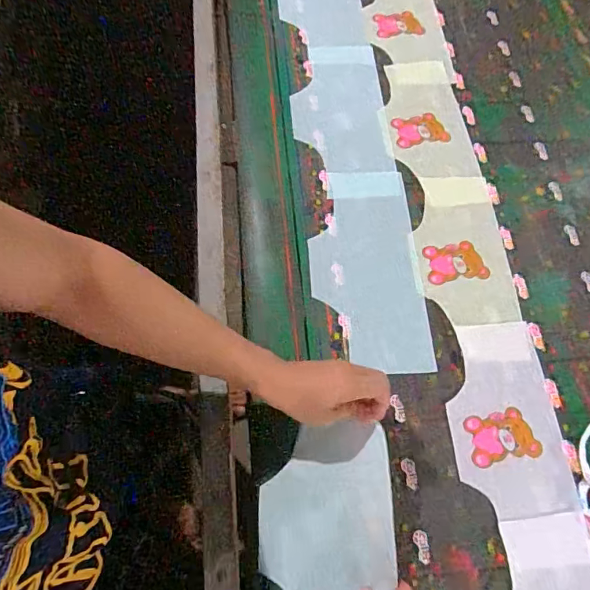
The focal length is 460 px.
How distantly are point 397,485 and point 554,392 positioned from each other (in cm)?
23.9

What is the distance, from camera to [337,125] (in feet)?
2.414

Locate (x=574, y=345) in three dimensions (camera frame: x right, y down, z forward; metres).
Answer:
(0.373, 0.068, 0.609)

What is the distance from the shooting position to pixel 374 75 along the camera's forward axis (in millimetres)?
761

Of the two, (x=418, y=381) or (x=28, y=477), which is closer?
(x=28, y=477)

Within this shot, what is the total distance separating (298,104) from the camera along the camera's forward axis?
751mm

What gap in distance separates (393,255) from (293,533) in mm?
380

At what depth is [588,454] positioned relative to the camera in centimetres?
55.5

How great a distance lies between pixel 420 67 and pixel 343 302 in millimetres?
460

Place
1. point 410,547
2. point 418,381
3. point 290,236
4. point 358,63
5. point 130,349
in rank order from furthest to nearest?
point 358,63 > point 290,236 > point 418,381 > point 410,547 > point 130,349

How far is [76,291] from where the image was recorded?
0.389 m

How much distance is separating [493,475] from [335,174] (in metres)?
0.460

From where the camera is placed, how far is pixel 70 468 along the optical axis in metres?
0.425

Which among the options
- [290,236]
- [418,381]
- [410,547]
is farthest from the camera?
[290,236]

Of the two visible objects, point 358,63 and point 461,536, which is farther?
point 358,63

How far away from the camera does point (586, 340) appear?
61.1 centimetres

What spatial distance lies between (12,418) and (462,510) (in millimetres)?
478

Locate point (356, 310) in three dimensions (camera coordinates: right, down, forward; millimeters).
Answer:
(84, 21, 618)

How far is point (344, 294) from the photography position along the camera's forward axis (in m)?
0.630

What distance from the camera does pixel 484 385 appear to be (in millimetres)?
582

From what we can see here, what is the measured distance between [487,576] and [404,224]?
17.74 inches

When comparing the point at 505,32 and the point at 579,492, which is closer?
the point at 579,492

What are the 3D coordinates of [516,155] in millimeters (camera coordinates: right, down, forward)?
(352, -222, 725)
